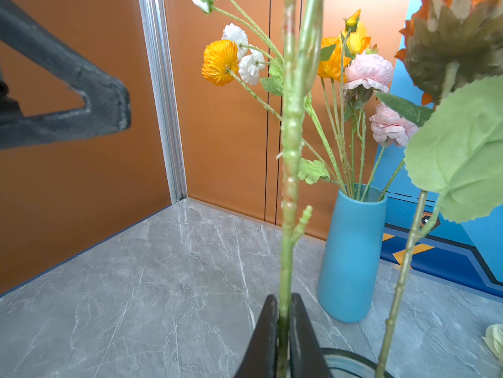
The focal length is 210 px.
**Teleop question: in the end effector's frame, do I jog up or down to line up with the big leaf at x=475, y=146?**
Up

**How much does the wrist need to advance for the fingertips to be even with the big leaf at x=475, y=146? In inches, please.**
1.9in

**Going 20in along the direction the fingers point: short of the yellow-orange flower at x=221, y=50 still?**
No

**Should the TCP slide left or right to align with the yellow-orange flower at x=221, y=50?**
Left

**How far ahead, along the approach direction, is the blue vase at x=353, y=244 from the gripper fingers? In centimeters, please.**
18.1cm

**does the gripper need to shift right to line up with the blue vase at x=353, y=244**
Yes

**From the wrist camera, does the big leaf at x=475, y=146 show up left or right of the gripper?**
Right

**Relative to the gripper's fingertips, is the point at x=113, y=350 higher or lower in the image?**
Lower

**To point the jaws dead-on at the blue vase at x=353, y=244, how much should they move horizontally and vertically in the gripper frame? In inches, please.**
Right: 4.3in, down: 5.2in

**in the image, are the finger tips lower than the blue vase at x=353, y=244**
Yes

